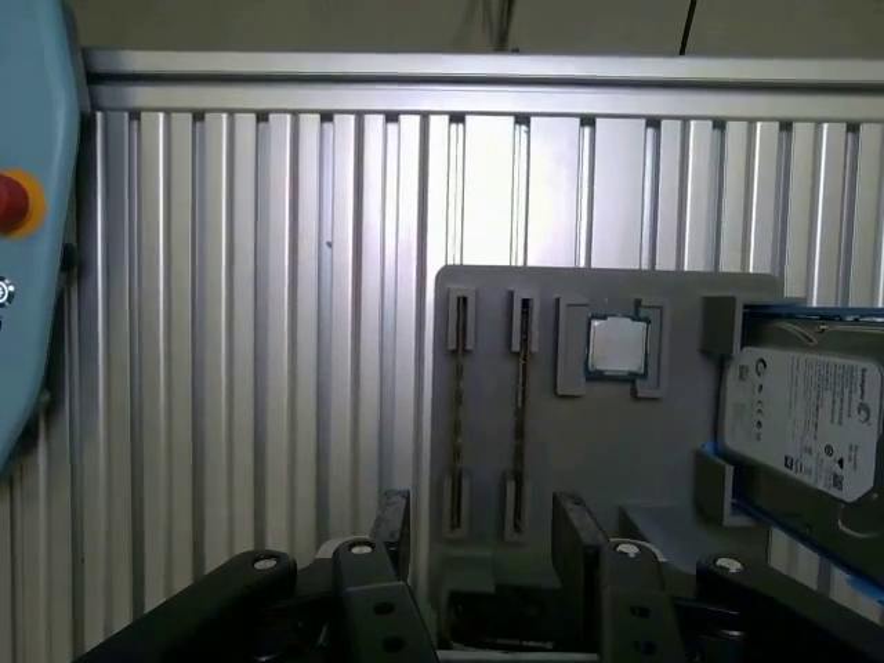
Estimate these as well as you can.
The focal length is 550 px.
the square silver processor grasp width = 3.4 cm.
the square silver processor-the hard drive closer to camera = The hard drive.
the square silver processor at (618,339) to the hard drive at (803,387) dist = 9.5 cm.
